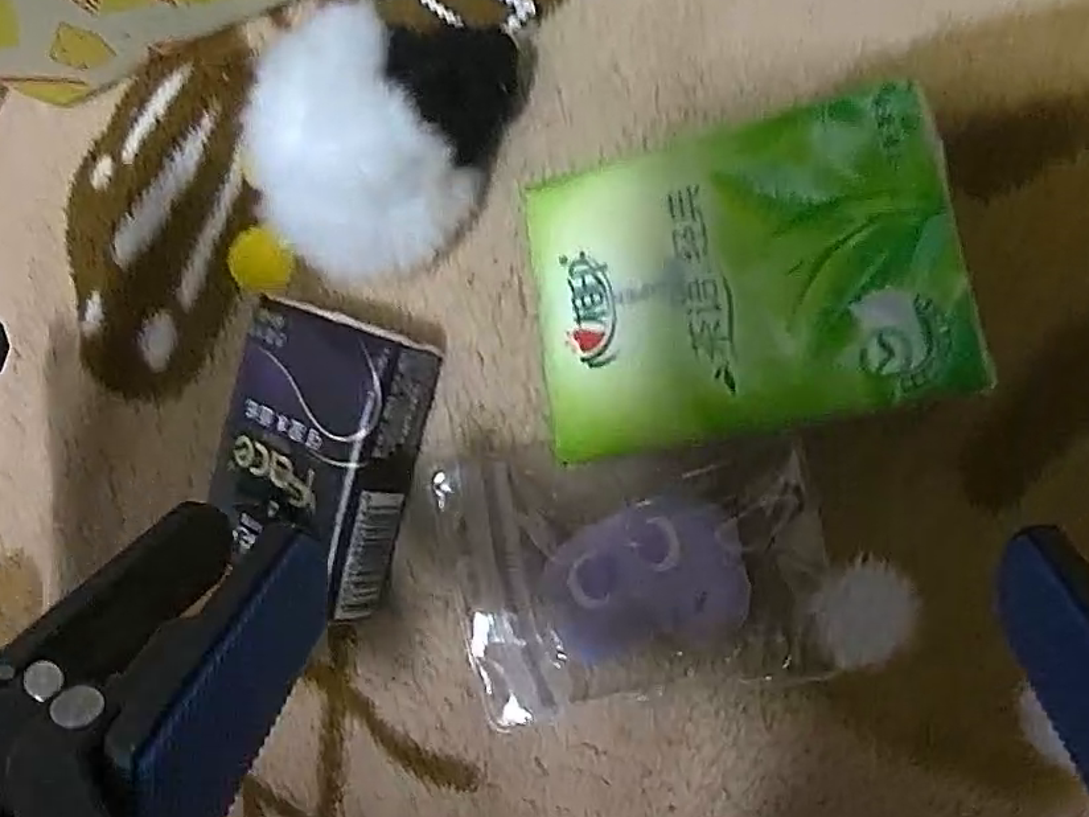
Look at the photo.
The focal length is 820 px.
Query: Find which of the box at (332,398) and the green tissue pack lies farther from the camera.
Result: the box
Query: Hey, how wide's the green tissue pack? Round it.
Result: 5cm
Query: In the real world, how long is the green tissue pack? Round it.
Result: 7cm
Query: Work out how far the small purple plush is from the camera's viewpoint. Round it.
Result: 15cm
